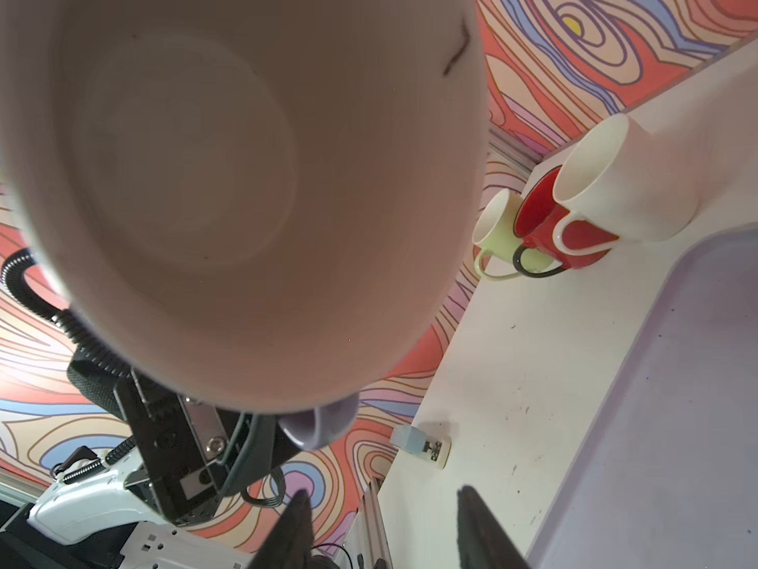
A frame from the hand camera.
If the lilac tray at [722, 509] is the target, which direction of camera turn would worsen the aim, left or right?
1. right 2. left
=> 2.
If air were blown at the lilac tray at [722, 509] from the outside inward toward the photo's middle, which way would the lilac tray at [722, 509] be pushed, right or left?
1. right 2. left
=> 2.
In the camera's view, which way, right or left, should the mug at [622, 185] be pushed to move it away from the gripper?
1. left 2. right
=> 2.
